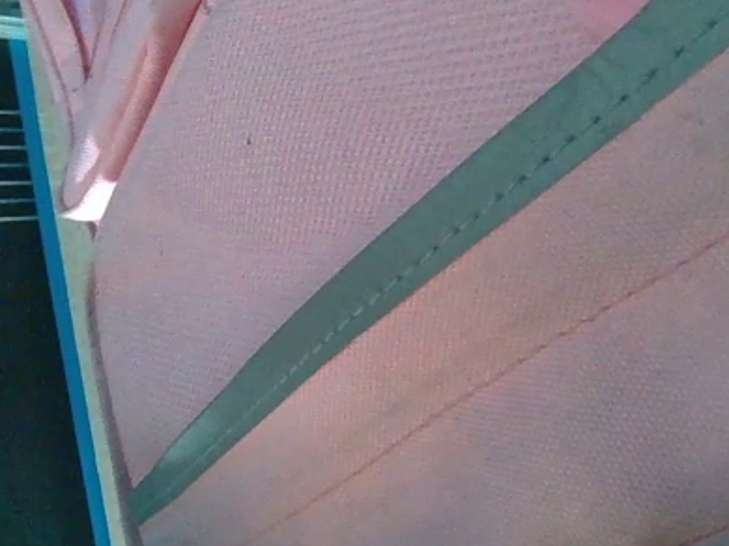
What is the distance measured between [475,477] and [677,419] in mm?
31

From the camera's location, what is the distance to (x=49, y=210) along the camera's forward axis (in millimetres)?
741

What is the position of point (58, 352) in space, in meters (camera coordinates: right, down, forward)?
(-0.314, 0.082, 0.742)

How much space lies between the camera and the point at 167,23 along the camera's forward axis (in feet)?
0.632

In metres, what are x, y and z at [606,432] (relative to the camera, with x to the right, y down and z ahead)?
(0.031, 0.021, 0.094)

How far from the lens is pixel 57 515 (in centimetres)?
71.0

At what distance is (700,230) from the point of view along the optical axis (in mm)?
85

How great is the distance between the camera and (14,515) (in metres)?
0.687

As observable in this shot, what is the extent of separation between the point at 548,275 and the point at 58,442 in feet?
2.405

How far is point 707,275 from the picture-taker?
3.39 inches

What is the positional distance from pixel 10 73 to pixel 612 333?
2.650ft

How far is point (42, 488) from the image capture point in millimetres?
706

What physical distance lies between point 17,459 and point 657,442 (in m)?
0.734

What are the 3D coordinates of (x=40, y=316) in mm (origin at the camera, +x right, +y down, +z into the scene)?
(-331, 45, 737)

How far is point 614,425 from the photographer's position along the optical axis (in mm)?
93

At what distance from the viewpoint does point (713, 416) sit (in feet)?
0.282
